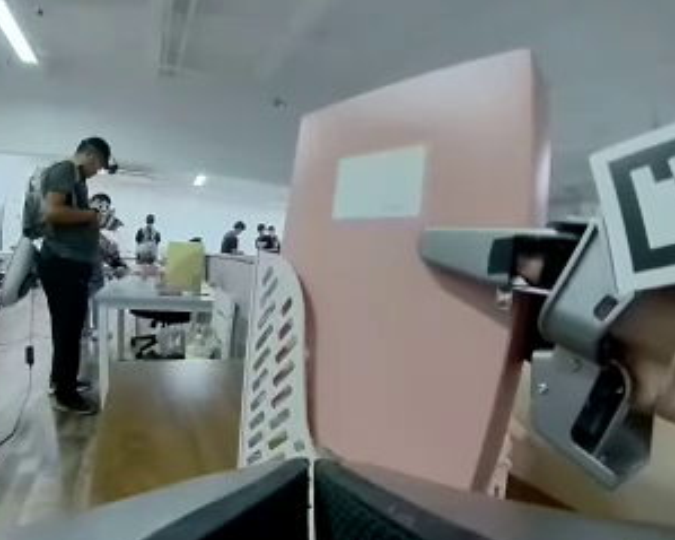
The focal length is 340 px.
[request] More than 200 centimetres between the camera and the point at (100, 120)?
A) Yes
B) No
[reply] A
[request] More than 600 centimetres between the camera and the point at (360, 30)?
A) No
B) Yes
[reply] A
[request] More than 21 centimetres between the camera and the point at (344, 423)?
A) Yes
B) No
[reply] A
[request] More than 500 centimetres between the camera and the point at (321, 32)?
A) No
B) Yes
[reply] A
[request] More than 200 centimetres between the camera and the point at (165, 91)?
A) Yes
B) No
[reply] A
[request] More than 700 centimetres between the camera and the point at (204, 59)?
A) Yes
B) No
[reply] B
